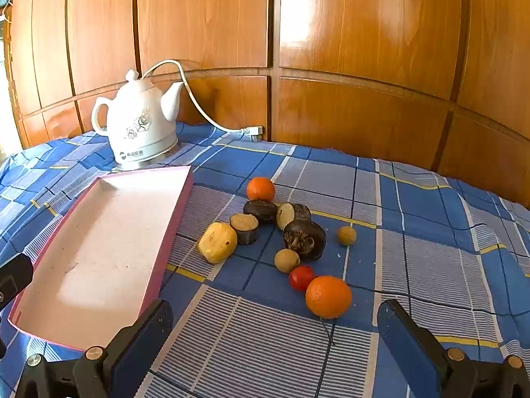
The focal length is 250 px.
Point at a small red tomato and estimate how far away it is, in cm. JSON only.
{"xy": [302, 277], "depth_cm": 23.8}
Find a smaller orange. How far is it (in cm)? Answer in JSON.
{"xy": [260, 189], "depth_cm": 33.4}
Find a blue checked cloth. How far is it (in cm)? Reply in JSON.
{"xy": [421, 227], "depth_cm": 32.6}
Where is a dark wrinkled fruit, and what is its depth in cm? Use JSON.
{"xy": [305, 240], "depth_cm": 25.9}
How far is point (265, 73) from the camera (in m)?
0.47
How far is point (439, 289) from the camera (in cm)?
24.4
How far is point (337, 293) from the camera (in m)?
0.20
